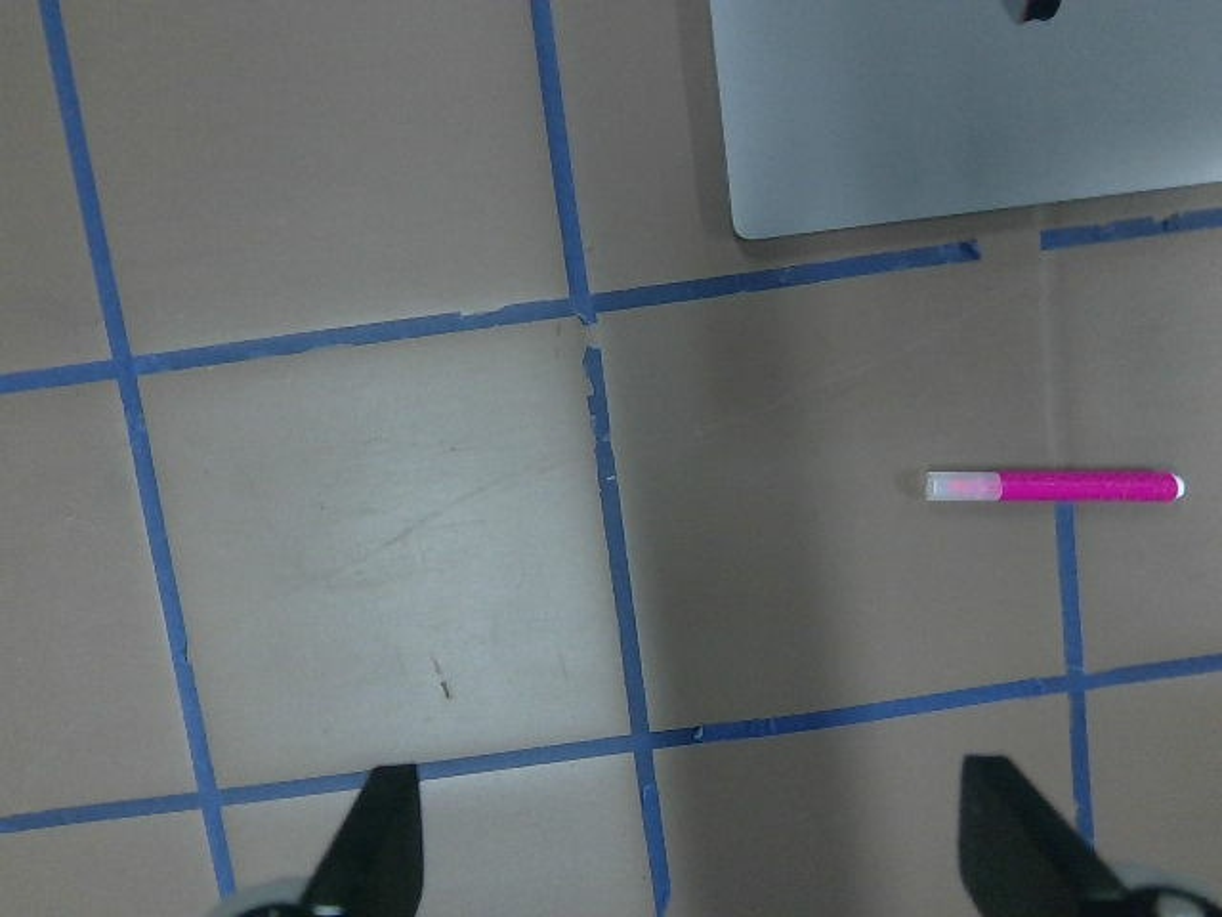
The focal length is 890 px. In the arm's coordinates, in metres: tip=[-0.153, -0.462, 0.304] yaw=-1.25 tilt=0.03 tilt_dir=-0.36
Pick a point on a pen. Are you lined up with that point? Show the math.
Pen: pixel (1054, 488)
Going straight down, the gripper lands at: (632, 517)
Error right in the picture ≈ 0.221 m
Error up in the picture ≈ 0.013 m
Picture right, in the arm's axes = (cos(yaw), sin(yaw)) = (cos(-1.25), sin(-1.25)) = (0.315, -0.949)
Picture up, in the arm's axes = (-sin(yaw), cos(yaw)) = (0.949, 0.315)
Move = error right × picture right + error up × picture up = 0.221 × (0.315, -0.949) + 0.013 × (0.949, 0.315) = (0.082, -0.206) m
Goal = tip + move = (-0.153, -0.462) + (0.082, -0.206) = (-0.071, -0.668) m
Length of the move = √(0.082² + (-0.206)²) = 0.222 m
Lined up (within 0.02 m)? 0.222 ≥ 0.02, so no
